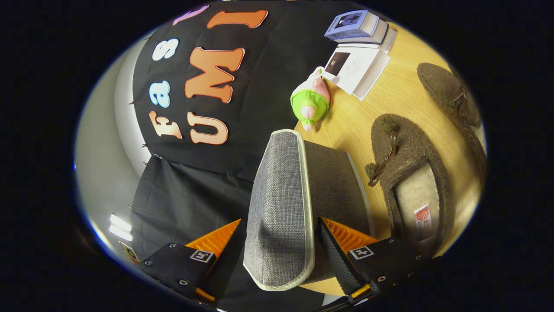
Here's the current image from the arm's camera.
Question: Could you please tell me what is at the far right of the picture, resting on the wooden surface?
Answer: A pair of brown slippers

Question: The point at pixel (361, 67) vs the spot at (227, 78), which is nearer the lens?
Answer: the point at pixel (361, 67)

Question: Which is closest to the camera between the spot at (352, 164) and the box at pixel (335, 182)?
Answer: the box at pixel (335, 182)

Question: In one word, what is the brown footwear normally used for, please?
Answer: Wearing

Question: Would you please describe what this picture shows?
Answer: A wide-angle view shows a gripper with orange and black fingers around a grey fabric-covered object, with brown shoes, a small green and pink item, a blue and white box-like item and colourful letters on black fabric nearby.

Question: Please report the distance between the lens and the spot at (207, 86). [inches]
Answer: 23.2 inches

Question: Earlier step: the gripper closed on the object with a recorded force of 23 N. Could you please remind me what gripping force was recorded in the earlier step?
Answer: 23 N

